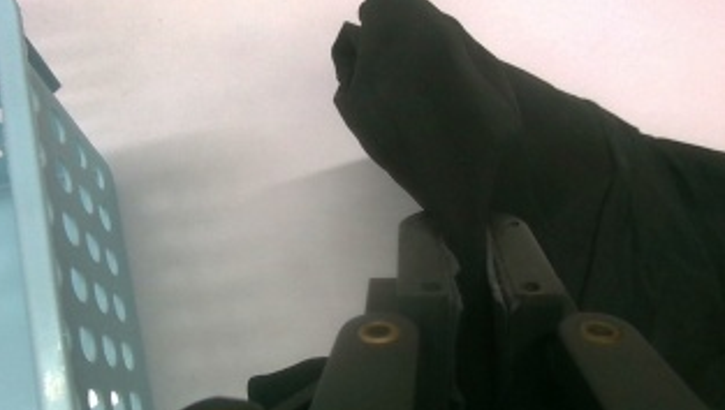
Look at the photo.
> Estimate how far from the lens the cloth near (473,154) is. [cm]
10.7 cm
> Estimate how far from the lens the spot at (165,205) is. [cm]
19.3 cm
> Estimate how far from the lens the spot at (19,49) is. [cm]
11.8 cm
> Estimate how far from the lens the spot at (167,35) is. [cm]
21.8 cm
> Estimate how far from the lens the spot at (170,249) is. [cm]
18.8 cm
> Estimate how far from the lens the spot at (438,350) is. [cm]
7.8 cm
